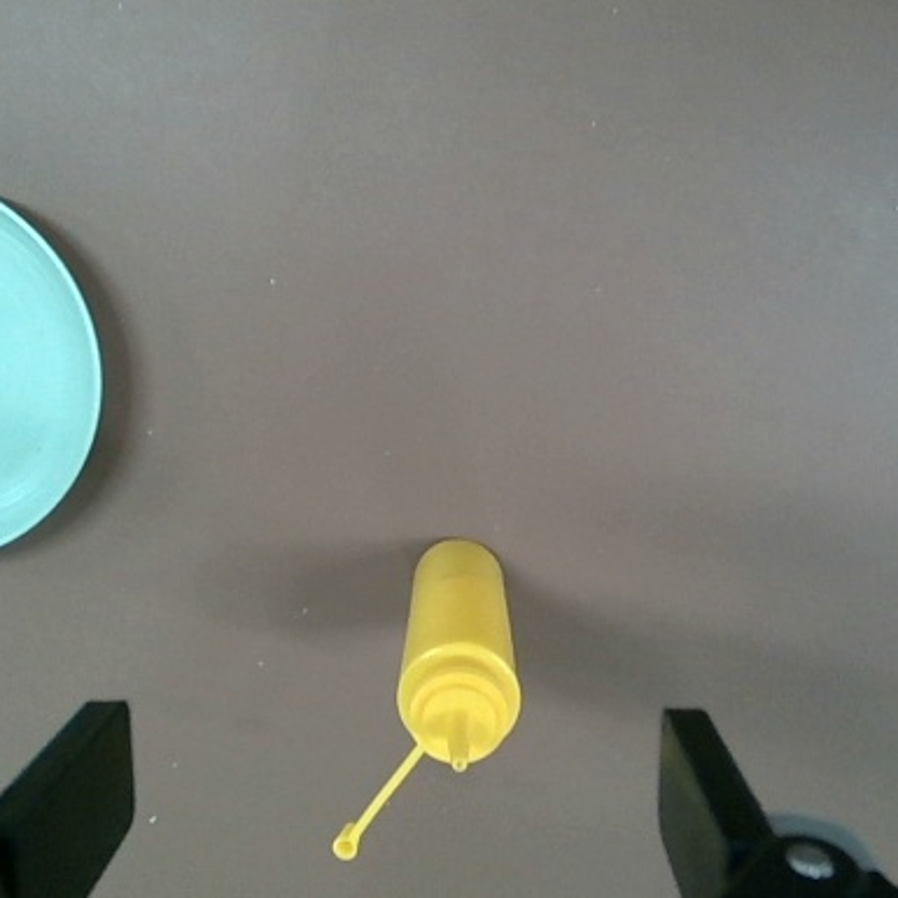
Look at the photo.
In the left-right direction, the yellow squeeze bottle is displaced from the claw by 1.2 cm right.
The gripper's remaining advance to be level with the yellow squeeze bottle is 17.4 cm.
